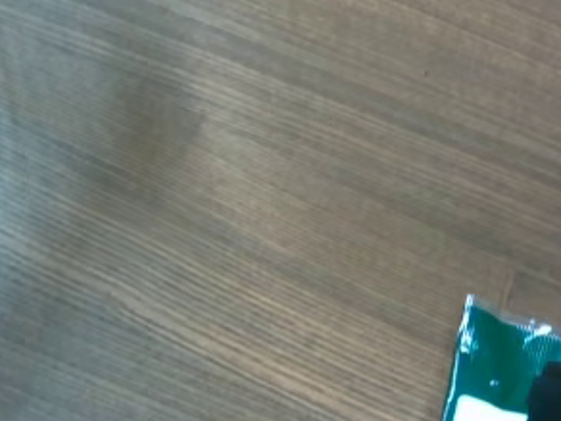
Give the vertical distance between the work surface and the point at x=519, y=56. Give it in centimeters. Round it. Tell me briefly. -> Its height is 0 cm.
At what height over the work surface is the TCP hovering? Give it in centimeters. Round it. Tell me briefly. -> The tips are 17 cm up.
